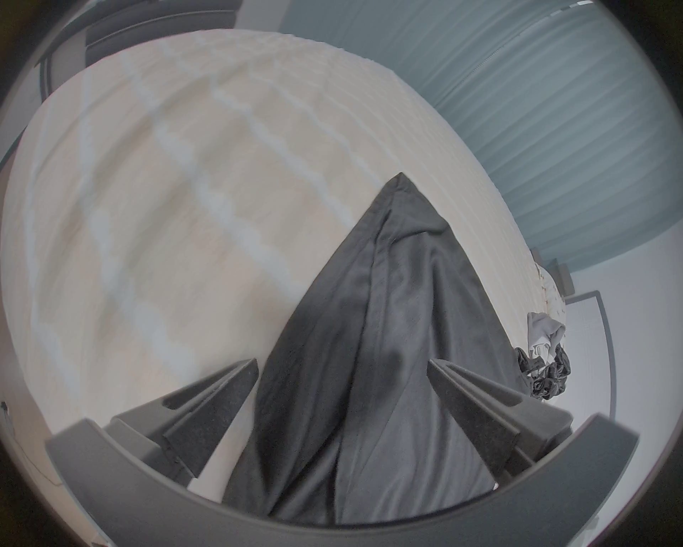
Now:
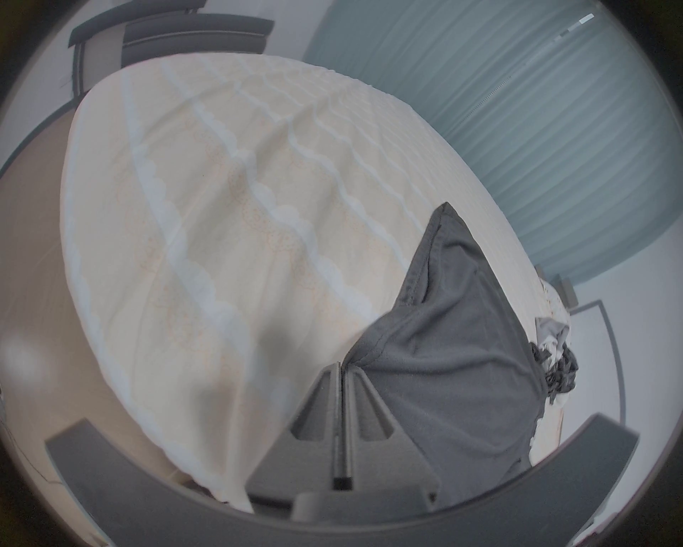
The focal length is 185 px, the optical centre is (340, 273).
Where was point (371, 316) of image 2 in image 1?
hidden
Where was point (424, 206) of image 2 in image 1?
[369, 179]
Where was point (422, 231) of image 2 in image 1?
[349, 224]
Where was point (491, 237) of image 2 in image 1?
[479, 220]
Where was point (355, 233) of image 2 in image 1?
[196, 253]
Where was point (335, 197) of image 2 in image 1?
[179, 200]
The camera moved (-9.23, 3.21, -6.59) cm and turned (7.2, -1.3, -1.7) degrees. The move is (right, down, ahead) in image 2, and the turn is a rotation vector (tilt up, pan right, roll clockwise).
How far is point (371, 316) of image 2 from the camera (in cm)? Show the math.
Match in image 1: hidden, so can't triangulate
Depth ≈ 13.3 cm
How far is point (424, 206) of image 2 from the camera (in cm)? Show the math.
Match in image 1: (369, 179)
Lens distortion: too large to triangulate
Depth ≈ 25.3 cm
